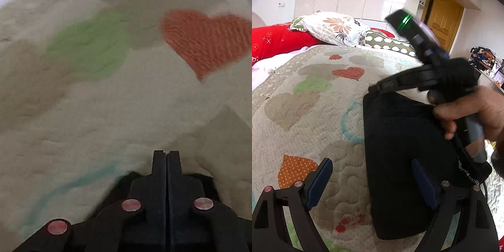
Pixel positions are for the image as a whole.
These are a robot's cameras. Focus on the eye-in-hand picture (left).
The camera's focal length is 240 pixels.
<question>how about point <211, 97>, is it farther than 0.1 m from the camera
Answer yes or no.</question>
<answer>Yes</answer>
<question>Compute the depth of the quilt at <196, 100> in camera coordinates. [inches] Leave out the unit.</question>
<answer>6.4</answer>
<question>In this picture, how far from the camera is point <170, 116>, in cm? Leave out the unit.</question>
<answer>16.0</answer>
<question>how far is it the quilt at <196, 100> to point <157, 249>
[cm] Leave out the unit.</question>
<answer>11.7</answer>
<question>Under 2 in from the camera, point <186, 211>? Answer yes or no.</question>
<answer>No</answer>
